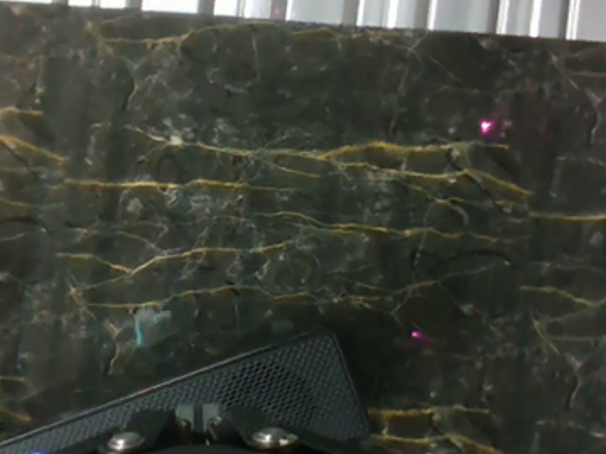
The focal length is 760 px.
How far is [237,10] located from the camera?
1.372ft

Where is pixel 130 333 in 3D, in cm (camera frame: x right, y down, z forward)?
(-9.5, 5.9, 41.3)

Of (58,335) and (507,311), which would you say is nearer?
(58,335)

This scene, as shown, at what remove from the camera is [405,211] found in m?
0.433

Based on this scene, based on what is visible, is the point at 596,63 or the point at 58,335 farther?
the point at 596,63

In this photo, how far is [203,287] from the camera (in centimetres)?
41.8

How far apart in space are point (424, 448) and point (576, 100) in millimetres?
211

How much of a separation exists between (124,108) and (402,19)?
16.3cm

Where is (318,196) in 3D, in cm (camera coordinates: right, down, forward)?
(0.8, -1.7, 42.6)

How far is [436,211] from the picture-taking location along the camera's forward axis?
0.436 m

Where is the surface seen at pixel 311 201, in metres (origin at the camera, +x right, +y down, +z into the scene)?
(0.005, -0.014, 0.425)

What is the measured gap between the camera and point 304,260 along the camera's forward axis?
16.76 inches

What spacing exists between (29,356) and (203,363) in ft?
0.313

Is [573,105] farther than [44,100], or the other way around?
[573,105]

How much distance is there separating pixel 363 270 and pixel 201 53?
0.150 meters

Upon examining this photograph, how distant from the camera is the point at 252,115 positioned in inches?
16.49

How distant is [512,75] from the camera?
1.444 feet

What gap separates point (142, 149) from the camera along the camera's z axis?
0.411 m

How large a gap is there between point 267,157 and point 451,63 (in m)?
0.115

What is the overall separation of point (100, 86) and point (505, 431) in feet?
0.968

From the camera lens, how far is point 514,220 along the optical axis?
44.3 centimetres
